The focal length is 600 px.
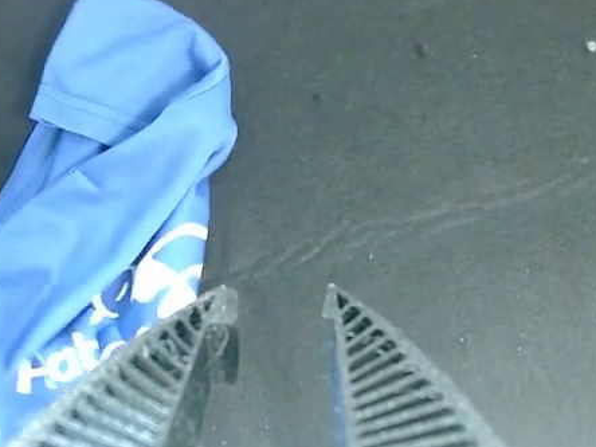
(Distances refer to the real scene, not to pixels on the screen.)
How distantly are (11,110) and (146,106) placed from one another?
7.9cm

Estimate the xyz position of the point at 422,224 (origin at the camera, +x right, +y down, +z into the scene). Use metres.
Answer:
(0.067, 0.001, 0.331)

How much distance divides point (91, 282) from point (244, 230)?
0.083 m

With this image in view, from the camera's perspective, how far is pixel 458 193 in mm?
336

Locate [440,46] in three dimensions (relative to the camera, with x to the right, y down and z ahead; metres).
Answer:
(0.081, -0.101, 0.348)

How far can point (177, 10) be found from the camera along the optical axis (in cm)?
34.0

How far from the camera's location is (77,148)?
30.6 centimetres

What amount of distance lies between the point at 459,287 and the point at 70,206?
8.06 inches

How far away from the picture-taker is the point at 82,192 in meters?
0.291

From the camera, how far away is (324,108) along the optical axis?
0.337m

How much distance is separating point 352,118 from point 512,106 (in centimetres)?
9.0

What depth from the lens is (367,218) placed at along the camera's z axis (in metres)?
0.330

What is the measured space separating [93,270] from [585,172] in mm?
268

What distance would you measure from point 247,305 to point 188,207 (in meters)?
0.061

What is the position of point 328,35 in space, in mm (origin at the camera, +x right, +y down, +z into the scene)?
(17, -107, 344)

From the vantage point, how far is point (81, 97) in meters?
0.305

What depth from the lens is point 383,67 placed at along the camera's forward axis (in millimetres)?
344

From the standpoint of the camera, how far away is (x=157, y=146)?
29.4 cm
